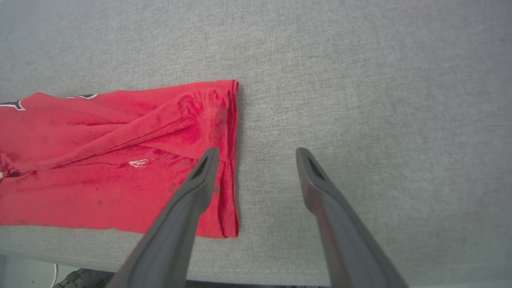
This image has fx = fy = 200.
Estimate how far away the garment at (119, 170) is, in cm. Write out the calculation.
Physical size ≈ 12.4 cm
Edges: (119, 91), (119, 229)
Size in the image = 229 - 91 = 138 px
Depth = focal length × physical size / size in the image = 200 × 12.4 / 138 = 18.0 cm
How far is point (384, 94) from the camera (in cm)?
14.0
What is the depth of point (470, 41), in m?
0.133
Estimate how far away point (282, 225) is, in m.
0.142
